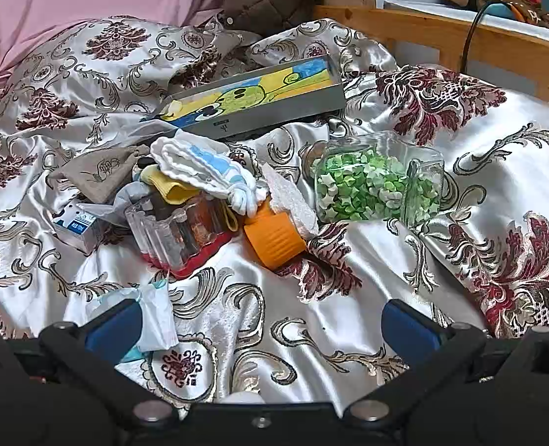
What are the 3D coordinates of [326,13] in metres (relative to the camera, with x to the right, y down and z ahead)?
(0.122, -0.492, 0.765)

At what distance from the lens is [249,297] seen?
0.984ft

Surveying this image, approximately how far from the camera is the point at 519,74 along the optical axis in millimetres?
362

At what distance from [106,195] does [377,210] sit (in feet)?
1.02

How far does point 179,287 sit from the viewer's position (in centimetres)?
32.0

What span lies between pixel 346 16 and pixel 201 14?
0.67 m

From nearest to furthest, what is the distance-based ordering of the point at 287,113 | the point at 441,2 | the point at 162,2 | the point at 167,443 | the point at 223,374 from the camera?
1. the point at 167,443
2. the point at 223,374
3. the point at 287,113
4. the point at 441,2
5. the point at 162,2

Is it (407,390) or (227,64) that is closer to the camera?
(407,390)

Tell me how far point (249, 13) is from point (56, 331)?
98.9cm

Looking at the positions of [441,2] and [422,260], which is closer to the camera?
[422,260]

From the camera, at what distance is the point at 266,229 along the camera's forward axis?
320 millimetres

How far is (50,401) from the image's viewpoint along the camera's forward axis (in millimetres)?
52

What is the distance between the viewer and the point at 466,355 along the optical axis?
0.07 meters

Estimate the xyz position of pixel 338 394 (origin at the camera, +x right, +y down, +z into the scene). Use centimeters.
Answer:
(4.0, 10.7, 21.2)

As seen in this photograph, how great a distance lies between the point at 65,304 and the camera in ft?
1.08

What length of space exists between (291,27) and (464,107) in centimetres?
62.8

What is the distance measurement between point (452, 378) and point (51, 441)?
7.7 centimetres

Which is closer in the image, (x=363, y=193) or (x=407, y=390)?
(x=407, y=390)

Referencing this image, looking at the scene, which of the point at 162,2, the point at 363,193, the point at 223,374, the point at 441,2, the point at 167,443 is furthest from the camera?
the point at 162,2

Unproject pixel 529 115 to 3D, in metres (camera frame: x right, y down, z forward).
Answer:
(0.260, -0.113, 0.304)

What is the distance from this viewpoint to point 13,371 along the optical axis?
6.1 centimetres

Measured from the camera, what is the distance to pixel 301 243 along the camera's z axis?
1.041ft

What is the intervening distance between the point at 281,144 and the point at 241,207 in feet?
0.60
